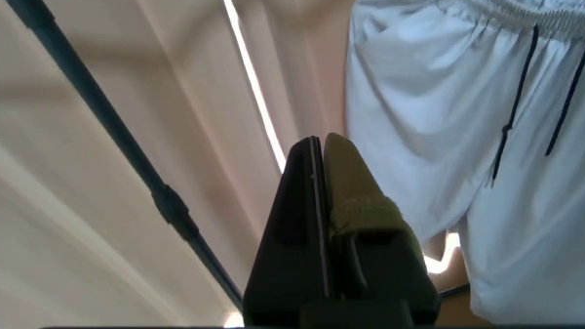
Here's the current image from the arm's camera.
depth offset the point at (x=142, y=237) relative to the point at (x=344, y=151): 606 mm
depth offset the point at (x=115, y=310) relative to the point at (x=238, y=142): 287 mm
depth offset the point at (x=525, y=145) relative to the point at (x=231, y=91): -103 mm
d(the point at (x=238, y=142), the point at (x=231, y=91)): 117 mm
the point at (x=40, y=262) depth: 699 mm
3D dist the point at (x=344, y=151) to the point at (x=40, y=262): 843 mm
